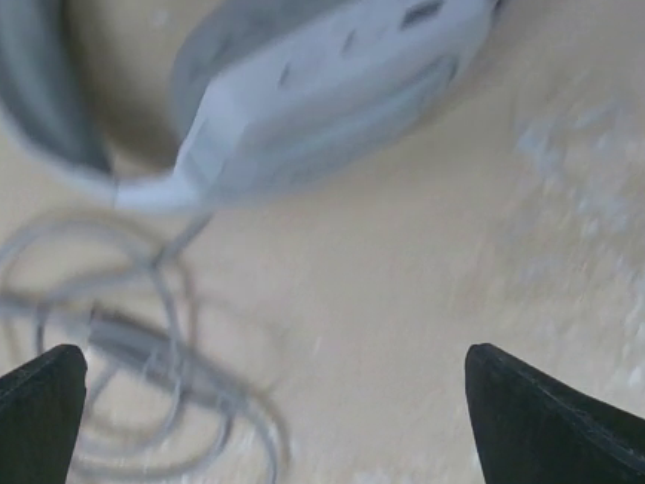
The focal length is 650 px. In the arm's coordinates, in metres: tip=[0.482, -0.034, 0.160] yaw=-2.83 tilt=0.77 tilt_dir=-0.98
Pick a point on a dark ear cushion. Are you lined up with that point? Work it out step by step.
Dark ear cushion: pixel (280, 2)
Spot straight below the gripper: (361, 273)
Error right in the image ≈ -0.013 m
Error up in the image ≈ 0.093 m
Image right, in the arm's axes = (cos(yaw), sin(yaw)) = (cos(-2.83), sin(-2.83)) = (-0.952, -0.307)
Image up, in the arm's axes = (-sin(yaw), cos(yaw)) = (0.307, -0.952)
Move = error right · image right + error up · image up = -0.013 · (-0.952, -0.307) + 0.093 · (0.307, -0.952) = (0.041, -0.085) m
Target = tip + move = (0.482, -0.034) + (0.041, -0.085) = (0.523, -0.119) m
Distance to move = √(0.041² + (-0.085)²) = 0.094 m
Lined up (within 0.02 m)? 0.094 ≥ 0.02, so no
